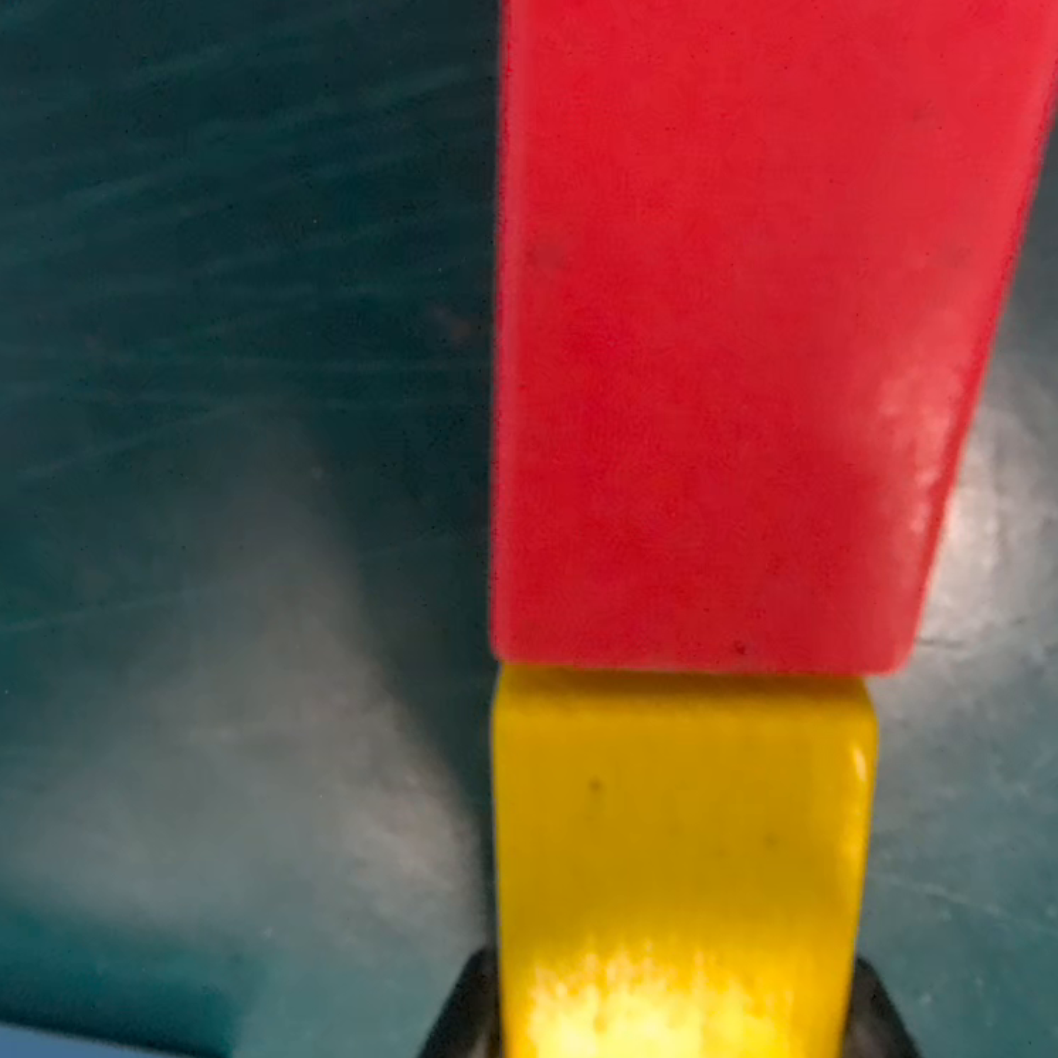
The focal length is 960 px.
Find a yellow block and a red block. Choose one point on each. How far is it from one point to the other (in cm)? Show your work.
Yellow block: pixel (674, 830), depth ≈ 7.2 cm
Red block: pixel (770, 193), depth ≈ 5.5 cm
Difference across the image ≈ 4.0 cm
Depth difference = 7.2 - 5.5 = 1.7 cm
Total distance = √(difference across the image² + depth difference²) = √(4.0² + 1.7²) = 4.3 cm
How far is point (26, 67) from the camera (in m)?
0.062
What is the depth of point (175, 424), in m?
0.073
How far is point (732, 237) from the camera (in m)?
0.056
